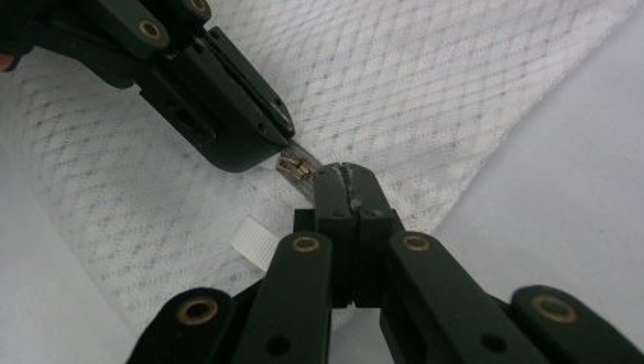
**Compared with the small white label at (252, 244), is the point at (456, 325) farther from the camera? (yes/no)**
no

